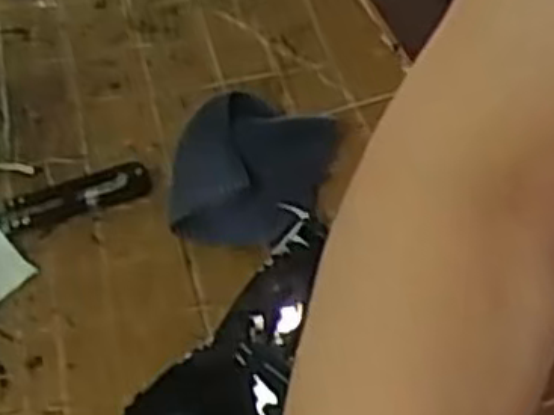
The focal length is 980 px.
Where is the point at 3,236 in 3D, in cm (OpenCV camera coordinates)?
(-12.6, 1.3, 44.7)

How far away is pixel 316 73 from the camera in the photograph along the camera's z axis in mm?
517

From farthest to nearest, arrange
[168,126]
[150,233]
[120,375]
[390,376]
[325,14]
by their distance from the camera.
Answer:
1. [325,14]
2. [168,126]
3. [150,233]
4. [120,375]
5. [390,376]

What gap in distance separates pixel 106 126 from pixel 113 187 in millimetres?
52

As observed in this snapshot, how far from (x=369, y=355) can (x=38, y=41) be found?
339mm

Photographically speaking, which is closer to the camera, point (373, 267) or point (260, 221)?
point (373, 267)

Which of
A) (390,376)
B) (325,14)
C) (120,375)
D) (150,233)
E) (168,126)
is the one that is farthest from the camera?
(325,14)

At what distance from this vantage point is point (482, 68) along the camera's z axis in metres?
0.281

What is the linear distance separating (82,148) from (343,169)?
13.2cm

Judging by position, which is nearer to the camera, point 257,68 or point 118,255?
point 118,255

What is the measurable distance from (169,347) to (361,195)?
147mm

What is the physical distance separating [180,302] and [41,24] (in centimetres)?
21.3

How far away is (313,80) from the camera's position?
514mm

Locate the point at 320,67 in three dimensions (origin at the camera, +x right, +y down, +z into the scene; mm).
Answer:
(23, -75, 519)

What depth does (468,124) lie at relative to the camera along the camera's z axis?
0.280m

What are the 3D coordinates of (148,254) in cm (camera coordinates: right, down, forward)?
(-5.8, 2.1, 44.0)

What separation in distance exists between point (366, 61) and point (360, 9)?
0.155 feet

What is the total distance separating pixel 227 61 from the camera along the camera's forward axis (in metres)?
0.525

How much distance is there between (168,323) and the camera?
1.384 feet

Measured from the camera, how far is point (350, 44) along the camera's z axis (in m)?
0.529

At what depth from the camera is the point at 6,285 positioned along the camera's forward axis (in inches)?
17.00

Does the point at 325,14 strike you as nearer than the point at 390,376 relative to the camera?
No

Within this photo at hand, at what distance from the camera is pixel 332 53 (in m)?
0.524
